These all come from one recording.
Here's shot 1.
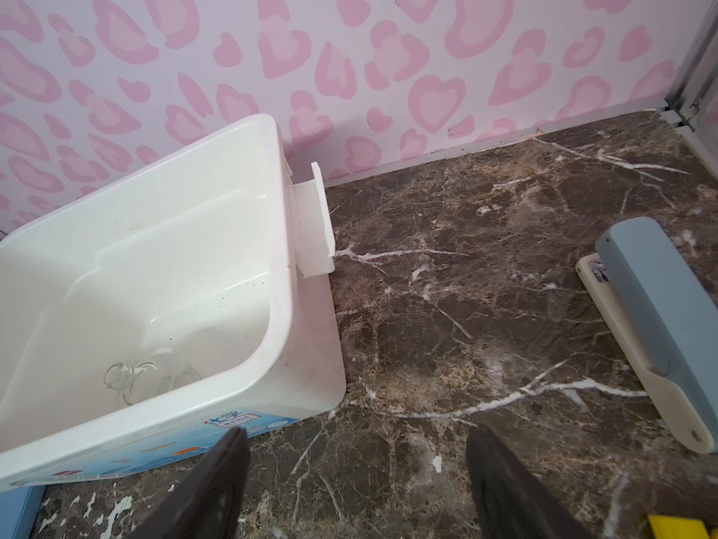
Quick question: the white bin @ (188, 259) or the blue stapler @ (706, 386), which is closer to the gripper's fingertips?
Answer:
blue stapler
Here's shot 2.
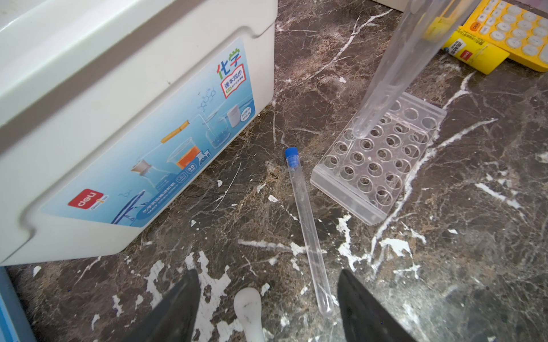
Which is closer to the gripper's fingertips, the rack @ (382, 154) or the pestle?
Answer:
pestle
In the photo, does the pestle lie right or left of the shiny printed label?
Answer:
right
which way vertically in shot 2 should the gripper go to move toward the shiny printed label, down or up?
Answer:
up
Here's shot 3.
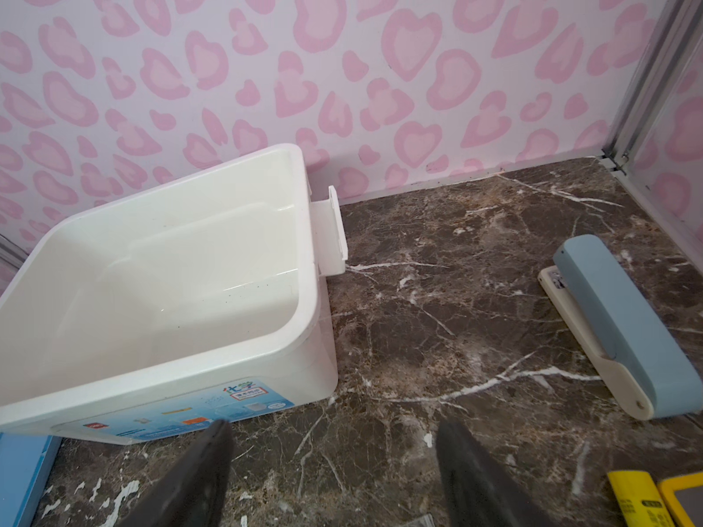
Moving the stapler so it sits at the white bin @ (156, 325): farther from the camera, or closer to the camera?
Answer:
farther
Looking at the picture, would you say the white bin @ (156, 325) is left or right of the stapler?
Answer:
left
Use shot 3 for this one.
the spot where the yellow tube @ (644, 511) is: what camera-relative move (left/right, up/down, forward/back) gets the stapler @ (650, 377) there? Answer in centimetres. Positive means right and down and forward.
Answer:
(-2.7, +7.9, -2.2)
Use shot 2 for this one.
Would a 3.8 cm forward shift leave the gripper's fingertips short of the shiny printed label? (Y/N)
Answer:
Y.
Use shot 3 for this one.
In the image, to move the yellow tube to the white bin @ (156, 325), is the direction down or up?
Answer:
up
